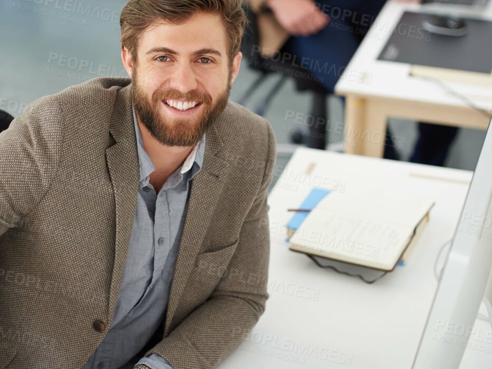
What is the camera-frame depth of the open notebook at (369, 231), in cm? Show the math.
Opposite edges: (289, 247), (431, 201)
True size across the view: about 29.7 cm
Apparent size = sqrt((431 - 289)^2 + (247 - 201)^2) = 149 px
Focal length: about 920 px
Distance = focal length * true size / apparent size = 920 * 29.7 / 149 = 183.4 cm
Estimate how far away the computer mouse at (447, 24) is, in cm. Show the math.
Opposite edges: (422, 23), (468, 28)
True size across the view: about 14.1 cm
Apparent size = sqrt((468 - 422)^2 + (28 - 23)^2) = 46 px
Distance = focal length * true size / apparent size = 920 * 14.1 / 46 = 282.0 cm
